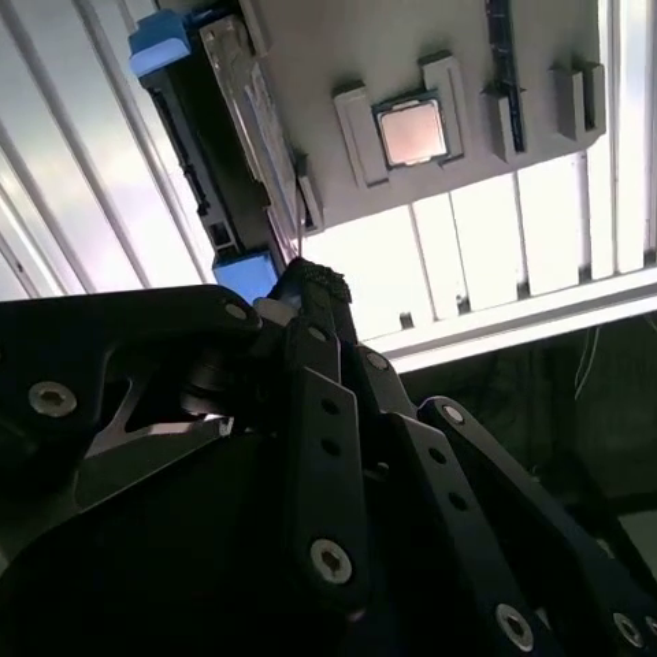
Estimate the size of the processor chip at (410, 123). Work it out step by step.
Real span: about 3.4 cm
Edges: (405, 101), (420, 162)
Apparent span = sqrt((420 - 405)^2 + (162 - 101)^2) = 63 px
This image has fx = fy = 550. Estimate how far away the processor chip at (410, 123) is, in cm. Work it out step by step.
Distance = focal length * real span / apparent span = 550 * 3.4 / 63 = 29.7 cm
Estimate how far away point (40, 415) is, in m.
0.07
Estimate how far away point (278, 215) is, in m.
0.19
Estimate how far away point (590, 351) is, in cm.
134.5
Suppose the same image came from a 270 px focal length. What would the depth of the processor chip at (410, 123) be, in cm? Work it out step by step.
Distance = focal length * real span / apparent span = 270 * 3.4 / 63 = 14.6 cm
